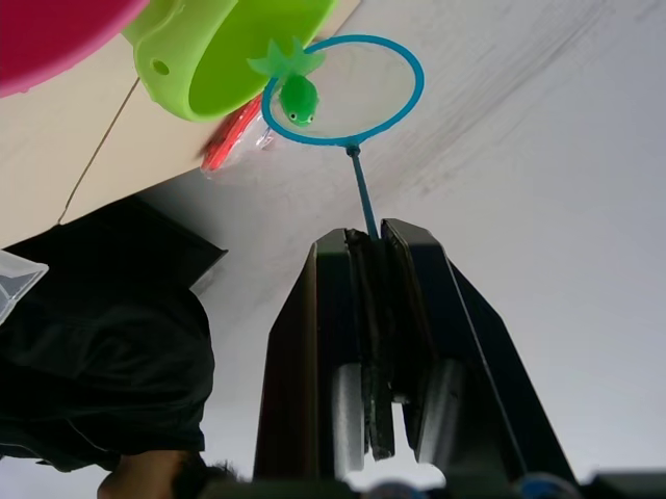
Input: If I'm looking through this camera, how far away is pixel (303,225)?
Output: approximately 0.853 m
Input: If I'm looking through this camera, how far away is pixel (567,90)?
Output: approximately 0.608 m
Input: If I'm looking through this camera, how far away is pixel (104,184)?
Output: approximately 0.388 m
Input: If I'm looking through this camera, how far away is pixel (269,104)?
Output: approximately 0.166 m
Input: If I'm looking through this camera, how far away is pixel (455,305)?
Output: approximately 0.065 m
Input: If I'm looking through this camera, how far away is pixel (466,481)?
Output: approximately 0.060 m
